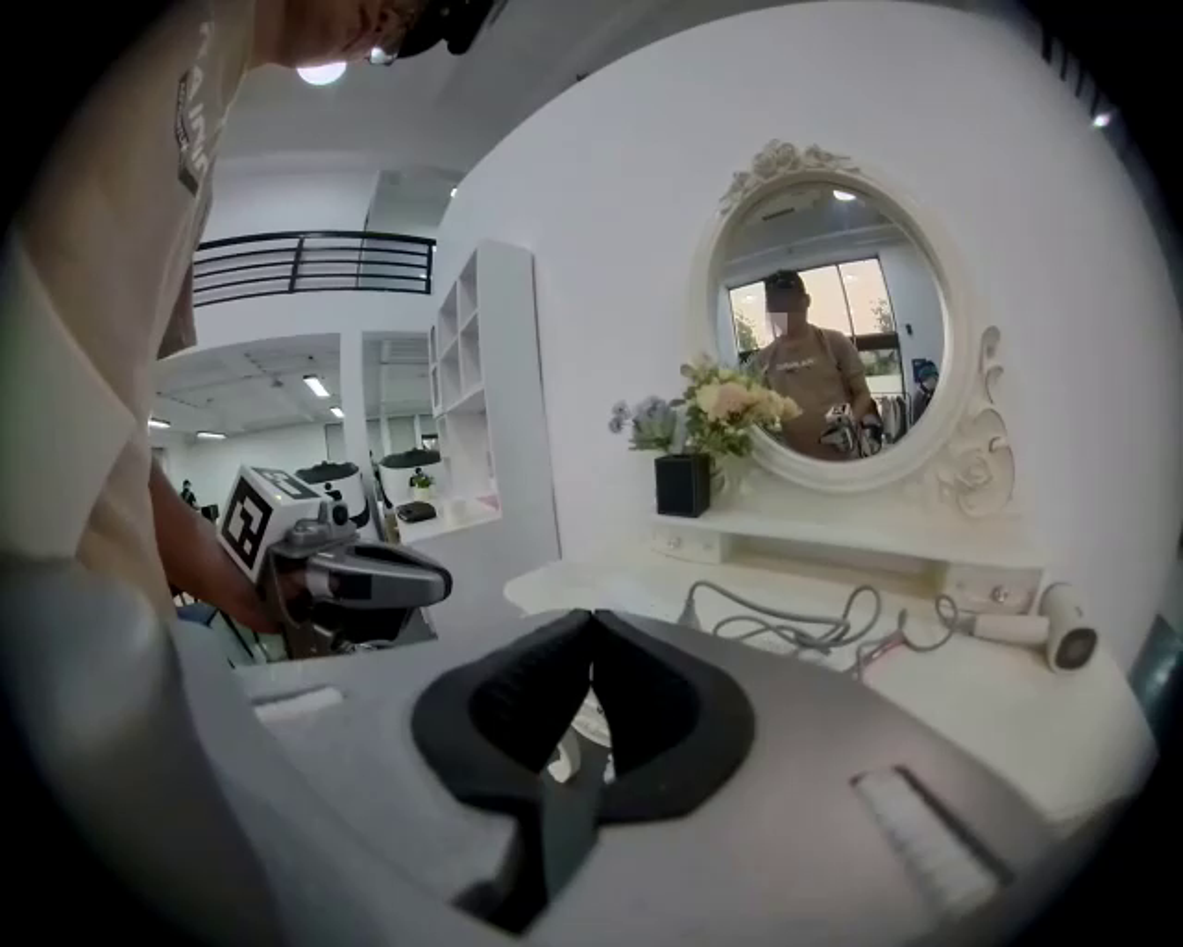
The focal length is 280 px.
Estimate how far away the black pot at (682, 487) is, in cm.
56.9
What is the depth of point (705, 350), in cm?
56.2
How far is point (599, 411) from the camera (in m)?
0.89
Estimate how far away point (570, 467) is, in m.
1.09
